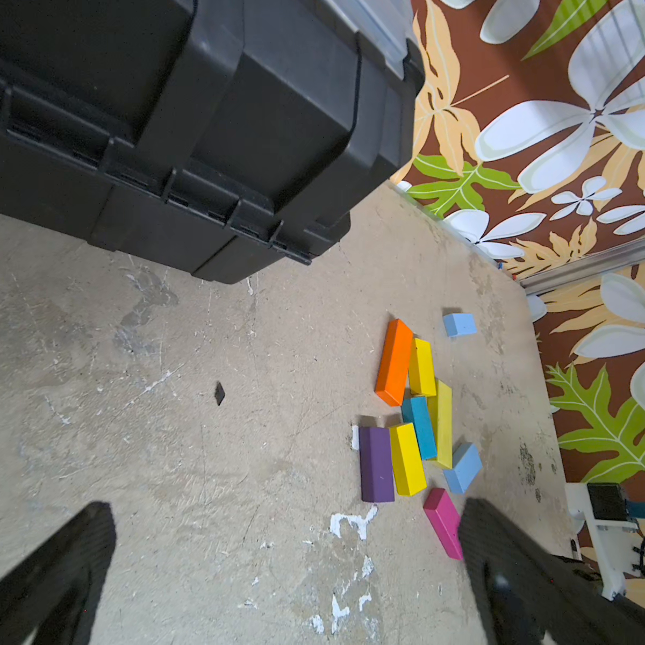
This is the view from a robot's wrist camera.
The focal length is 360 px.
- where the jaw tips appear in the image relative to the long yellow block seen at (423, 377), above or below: below
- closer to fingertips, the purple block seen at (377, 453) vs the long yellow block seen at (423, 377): the purple block
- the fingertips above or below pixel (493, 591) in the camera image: above
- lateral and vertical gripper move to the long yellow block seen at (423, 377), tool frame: 14.9cm to the right, 15.6cm down
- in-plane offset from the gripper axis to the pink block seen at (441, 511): 15.2cm to the right, 24.5cm down
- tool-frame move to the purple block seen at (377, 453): 7.7cm to the right, 16.5cm down, 18.0cm forward
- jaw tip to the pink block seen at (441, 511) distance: 34.1cm
